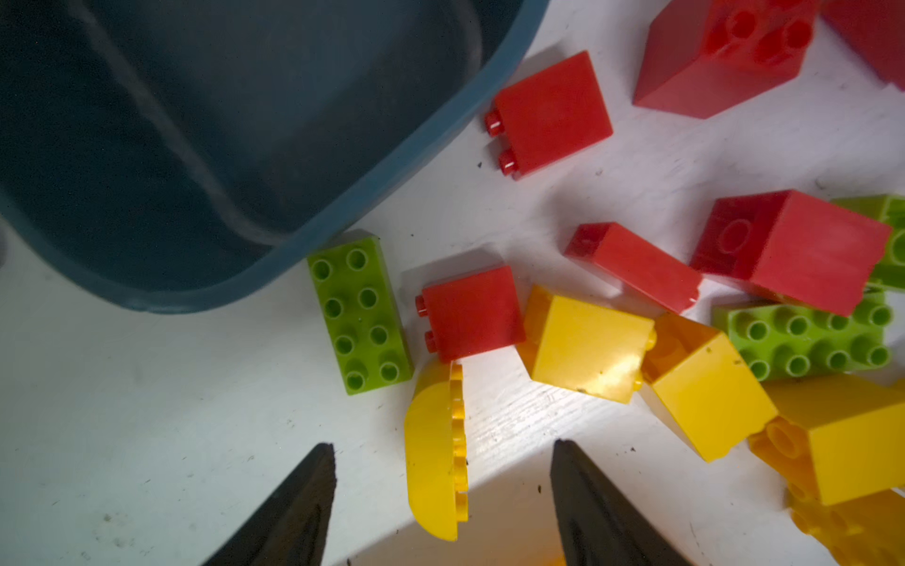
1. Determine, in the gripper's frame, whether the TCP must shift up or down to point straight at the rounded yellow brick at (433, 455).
Down
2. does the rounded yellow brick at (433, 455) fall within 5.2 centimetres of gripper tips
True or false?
True
